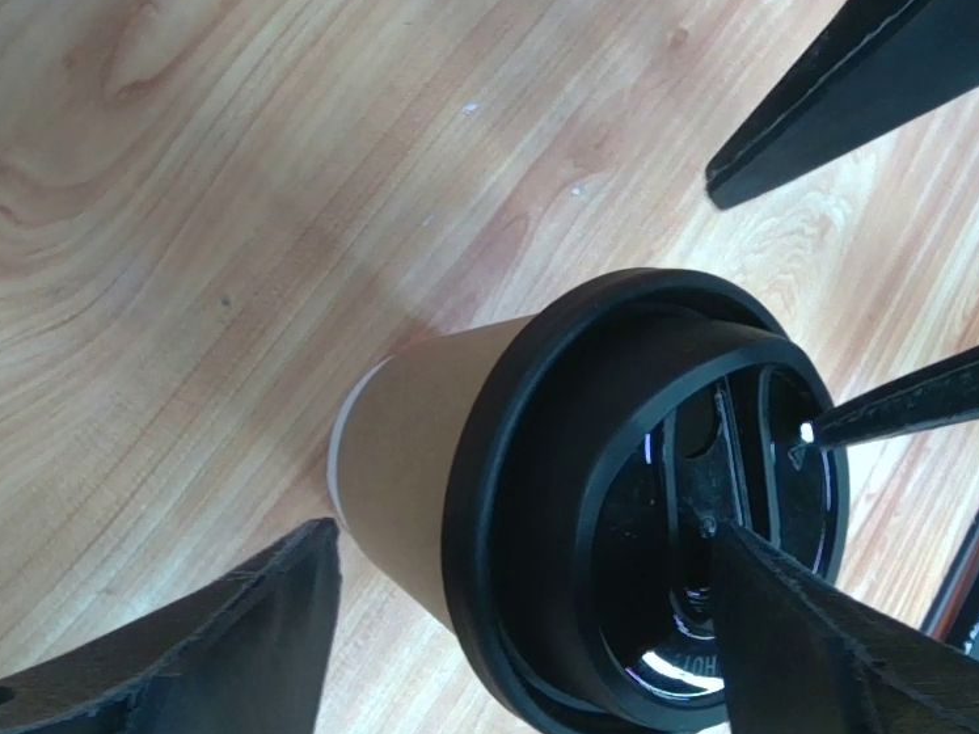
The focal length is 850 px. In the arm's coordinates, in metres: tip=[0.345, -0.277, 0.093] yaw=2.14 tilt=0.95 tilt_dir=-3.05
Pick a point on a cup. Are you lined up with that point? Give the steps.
Cup: pixel (409, 455)
Spot straight below the gripper: (522, 550)
Error right in the picture ~ -0.011 m
Error up in the picture ~ 0.016 m
Picture right, in the arm's axes = (cos(yaw), sin(yaw)) = (cos(2.14), sin(2.14)) = (-0.539, 0.842)
Picture up, in the arm's axes = (-sin(yaw), cos(yaw)) = (-0.842, -0.539)
Move = error right * picture right + error up * picture up = -0.011 * (-0.539, 0.842) + 0.016 * (-0.842, -0.539) = (-0.008, -0.018) m
New position = tip + move = (0.345, -0.277) + (-0.008, -0.018) = (0.337, -0.295) m
Distance to move = sqrt((-0.008)**2 + (-0.018)**2) = 0.01970 m
Lined up (within 0.02 m)? 0.01970 < 0.02, so yes
